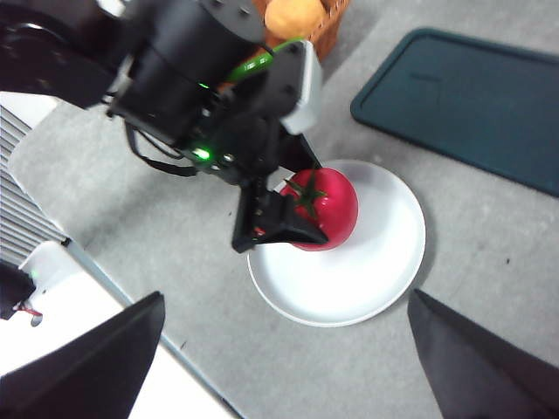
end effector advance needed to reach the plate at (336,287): 23 cm
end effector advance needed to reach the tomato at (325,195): 22 cm
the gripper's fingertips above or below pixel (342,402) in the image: above
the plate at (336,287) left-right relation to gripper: right
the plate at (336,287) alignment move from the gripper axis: right by 5 cm, down by 14 cm
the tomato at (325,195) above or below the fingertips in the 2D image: above
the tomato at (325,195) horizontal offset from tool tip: right by 3 cm
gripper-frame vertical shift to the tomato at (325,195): down by 4 cm
